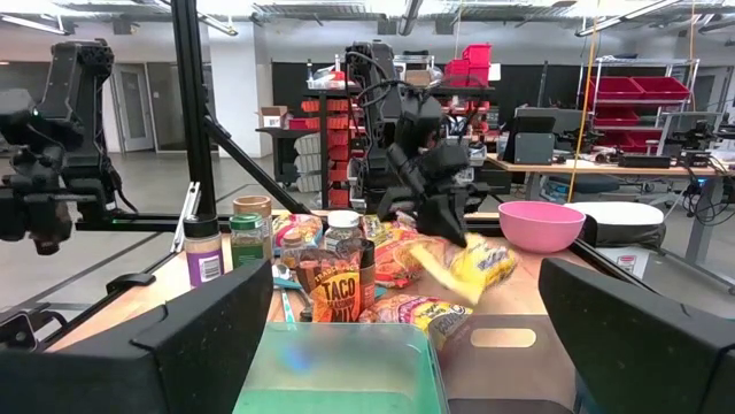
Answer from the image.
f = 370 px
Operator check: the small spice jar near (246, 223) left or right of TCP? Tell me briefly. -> That's left.
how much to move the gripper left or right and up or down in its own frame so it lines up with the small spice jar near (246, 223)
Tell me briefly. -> The gripper should go 17.7cm to the left and 13.9cm down.
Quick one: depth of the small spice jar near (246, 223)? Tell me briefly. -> Roughly 50.2cm.
